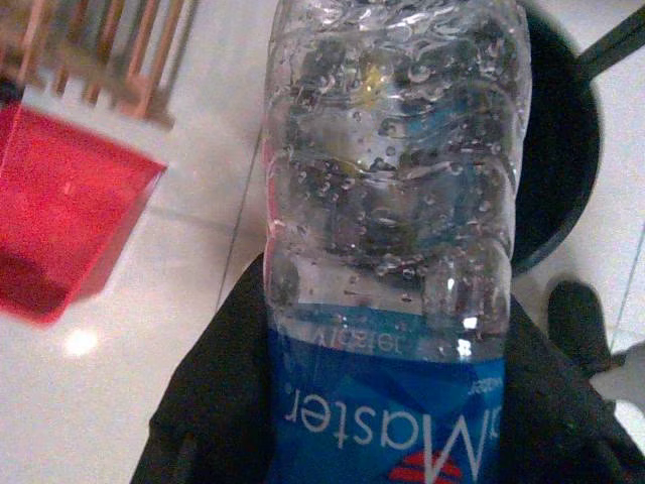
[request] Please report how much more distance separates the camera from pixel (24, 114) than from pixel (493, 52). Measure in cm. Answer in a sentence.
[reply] My estimate is 49.1cm.
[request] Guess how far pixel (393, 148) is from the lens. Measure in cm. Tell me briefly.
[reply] Approximately 7.1cm.
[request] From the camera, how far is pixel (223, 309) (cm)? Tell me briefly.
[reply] Roughly 7.3cm from the viewpoint.
